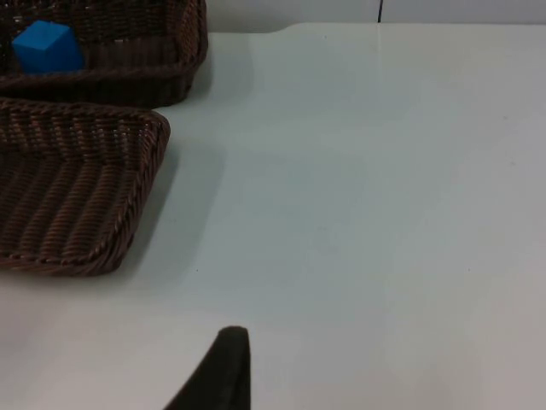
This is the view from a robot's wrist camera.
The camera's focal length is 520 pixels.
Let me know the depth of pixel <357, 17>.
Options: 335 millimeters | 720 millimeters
720 millimeters

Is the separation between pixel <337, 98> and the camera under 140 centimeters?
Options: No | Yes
Yes

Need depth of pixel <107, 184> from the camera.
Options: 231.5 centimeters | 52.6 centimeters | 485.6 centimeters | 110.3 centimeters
52.6 centimeters

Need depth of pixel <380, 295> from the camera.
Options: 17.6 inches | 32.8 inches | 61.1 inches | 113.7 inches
17.6 inches

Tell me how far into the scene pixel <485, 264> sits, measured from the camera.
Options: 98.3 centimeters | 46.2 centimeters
46.2 centimeters

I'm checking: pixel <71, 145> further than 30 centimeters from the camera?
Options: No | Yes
Yes

